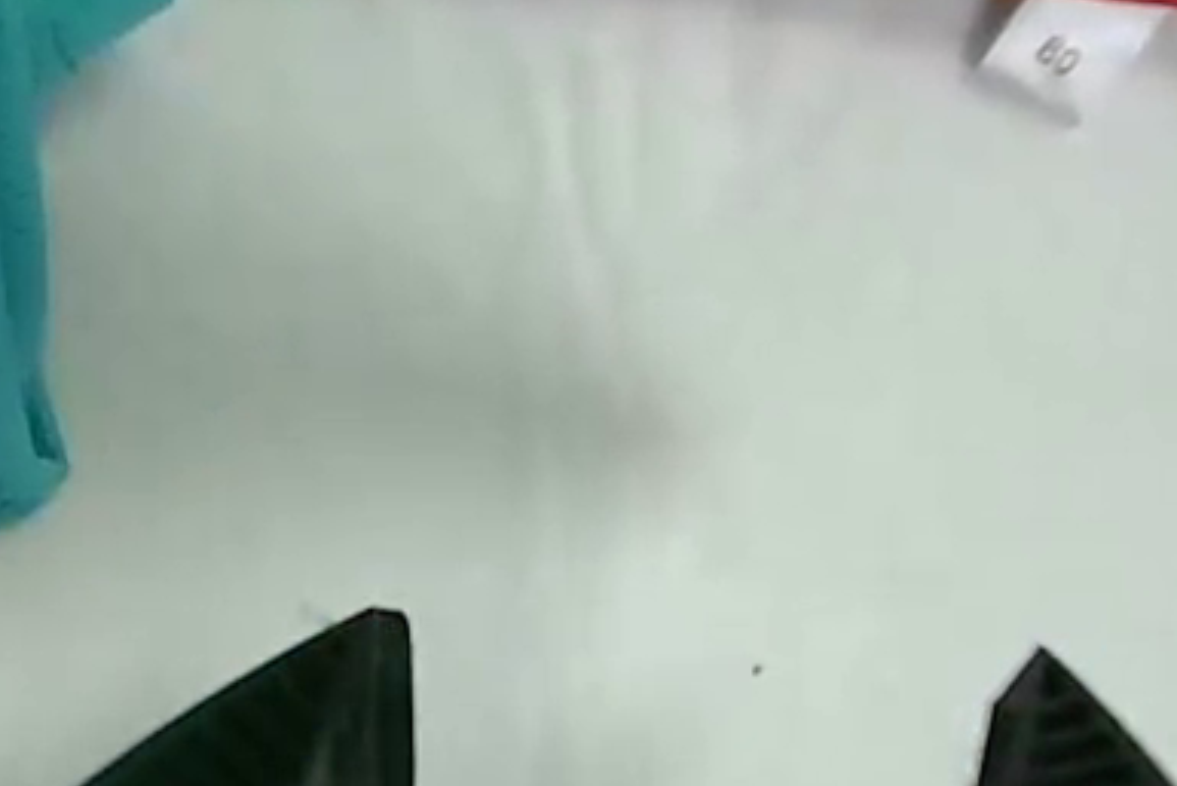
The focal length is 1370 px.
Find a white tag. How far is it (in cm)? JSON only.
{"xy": [1065, 47], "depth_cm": 14.4}
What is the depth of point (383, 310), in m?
0.149
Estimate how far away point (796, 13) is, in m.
0.144
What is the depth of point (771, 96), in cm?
14.6
